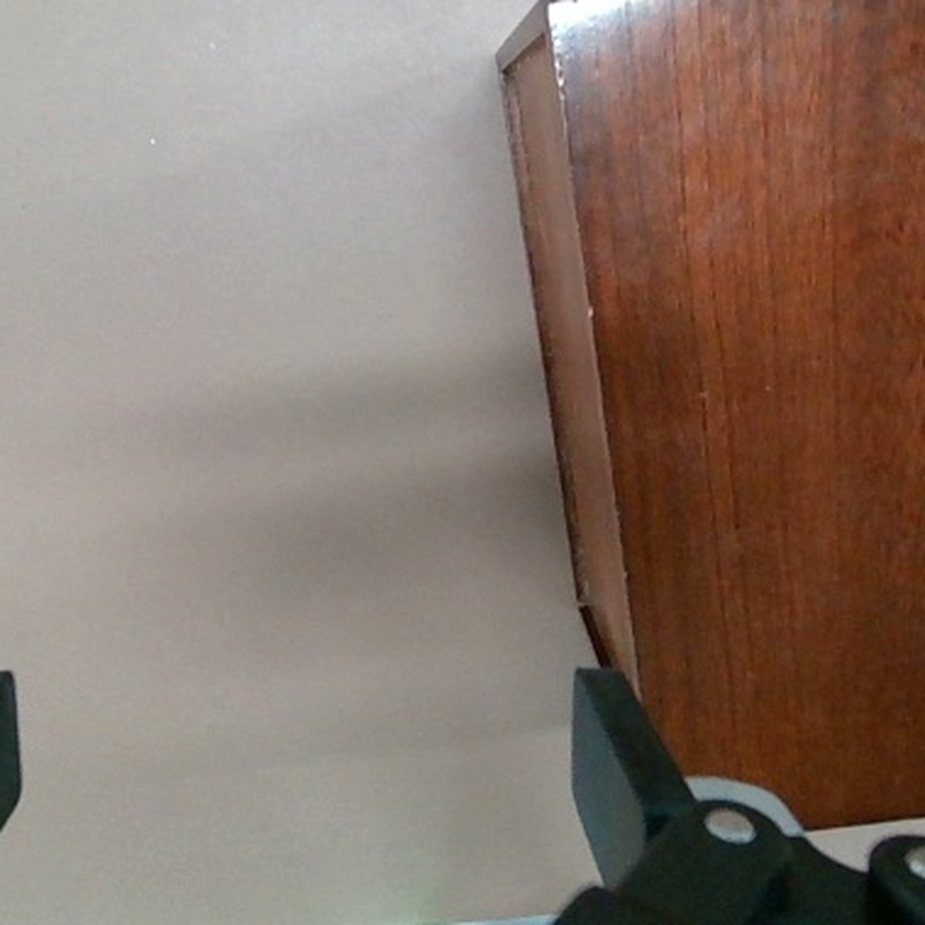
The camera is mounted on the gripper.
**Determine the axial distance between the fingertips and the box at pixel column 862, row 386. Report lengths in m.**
0.186

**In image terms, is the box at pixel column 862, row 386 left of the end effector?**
No

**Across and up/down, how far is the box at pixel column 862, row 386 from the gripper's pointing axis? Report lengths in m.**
0.196 right, 0.033 up

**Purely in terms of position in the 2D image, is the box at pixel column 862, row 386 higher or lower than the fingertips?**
Higher

